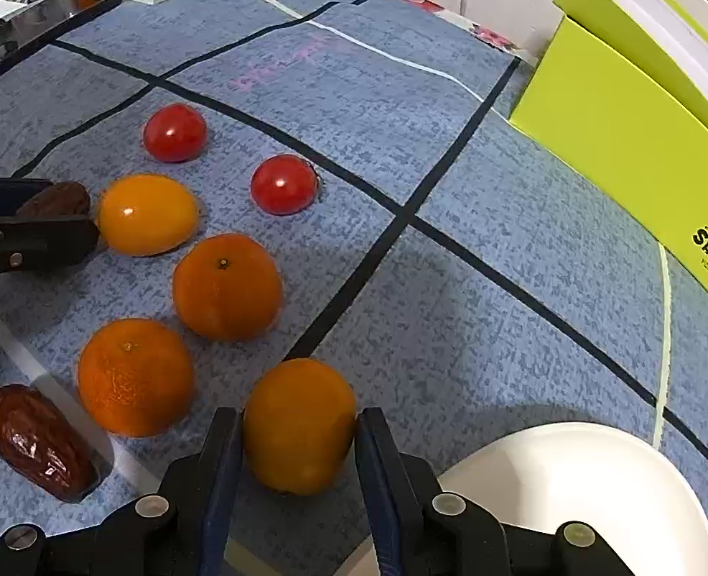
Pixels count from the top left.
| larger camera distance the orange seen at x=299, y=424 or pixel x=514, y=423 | pixel x=514, y=423 |
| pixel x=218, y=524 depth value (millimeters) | 78 |
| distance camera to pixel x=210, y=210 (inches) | 7 |
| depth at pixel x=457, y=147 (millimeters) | 249 |
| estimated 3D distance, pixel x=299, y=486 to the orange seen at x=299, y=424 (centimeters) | 2 |
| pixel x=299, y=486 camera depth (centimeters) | 11 |
